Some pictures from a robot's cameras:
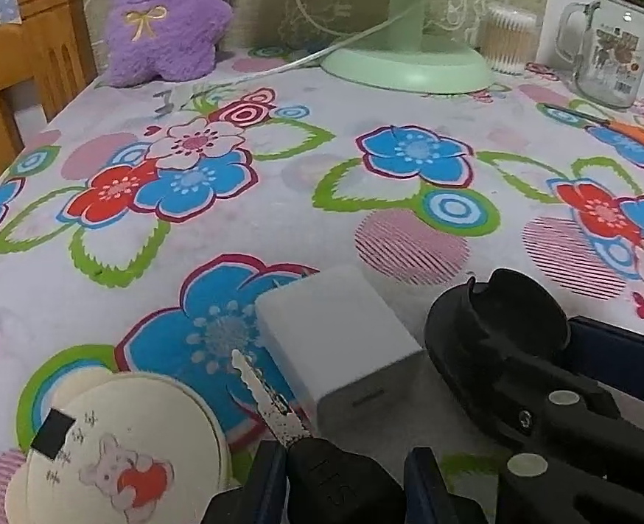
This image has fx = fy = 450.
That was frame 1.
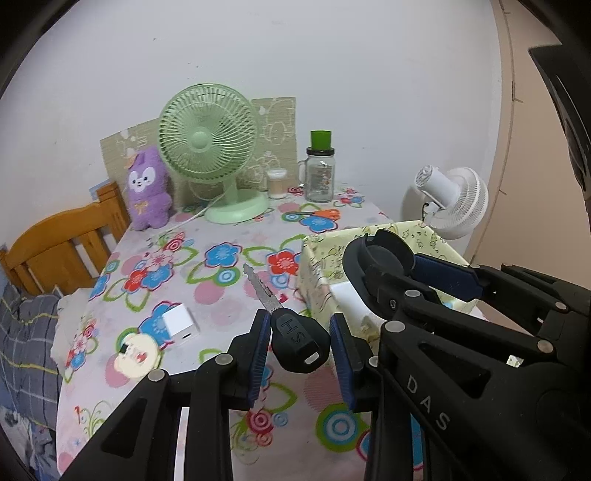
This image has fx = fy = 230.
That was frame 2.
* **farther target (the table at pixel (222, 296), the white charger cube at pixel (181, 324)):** The table
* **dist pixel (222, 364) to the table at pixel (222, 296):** 28.2 cm
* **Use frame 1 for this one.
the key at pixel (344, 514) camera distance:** 9.6 cm
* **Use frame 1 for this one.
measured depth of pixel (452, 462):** 12.9 cm
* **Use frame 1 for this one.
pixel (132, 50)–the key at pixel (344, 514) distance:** 44.2 cm
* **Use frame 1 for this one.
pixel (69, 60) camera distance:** 44.1 cm
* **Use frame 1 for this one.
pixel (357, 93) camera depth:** 36.3 cm
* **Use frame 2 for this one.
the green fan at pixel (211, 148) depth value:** 36.6 cm
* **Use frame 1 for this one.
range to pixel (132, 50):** 38.6 cm
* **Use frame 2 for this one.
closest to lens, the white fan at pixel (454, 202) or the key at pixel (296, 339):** The key
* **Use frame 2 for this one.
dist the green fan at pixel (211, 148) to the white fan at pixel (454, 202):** 74.7 cm
